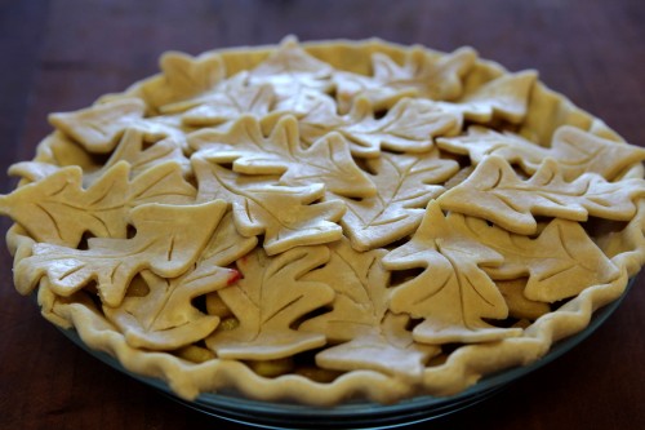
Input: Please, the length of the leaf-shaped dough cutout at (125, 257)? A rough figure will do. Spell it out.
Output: eighty-two millimetres
